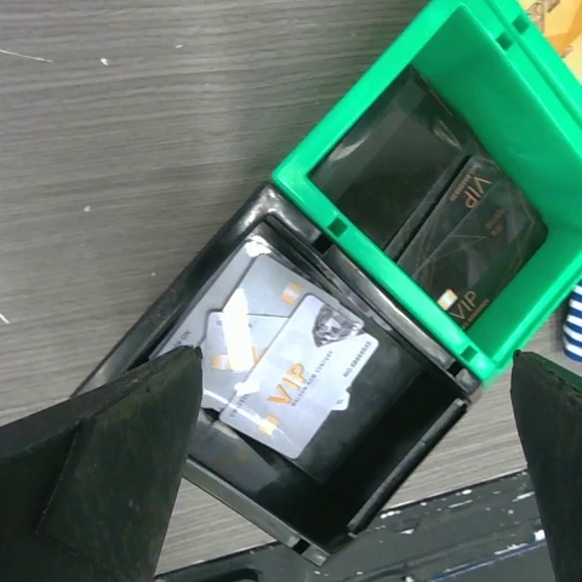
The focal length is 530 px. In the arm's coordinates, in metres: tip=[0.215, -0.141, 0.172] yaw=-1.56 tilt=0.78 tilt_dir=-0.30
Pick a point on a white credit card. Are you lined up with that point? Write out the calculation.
White credit card: at (294, 388)
Spot straight below the gripper: (282, 291)
Offset right in the picture ≈ 0.005 m
Offset up in the picture ≈ -0.057 m
Picture right, in the arm's axes = (cos(yaw), sin(yaw)) = (cos(-1.56), sin(-1.56)) = (0.011, -1.000)
Picture up, in the arm's axes = (-sin(yaw), cos(yaw)) = (1.000, 0.011)
Move = offset right · picture right + offset up · picture up = 0.005 · (0.011, -1.000) + (-0.057) · (1.000, 0.011) = (-0.057, -0.006) m
Goal = tip + move = (0.215, -0.141) + (-0.057, -0.006) = (0.158, -0.147) m
Length of the move = √((-0.057)² + (-0.006)²) = 0.057 m
Lined up (within 0.02 m)? 0.057 ≥ 0.02, so no
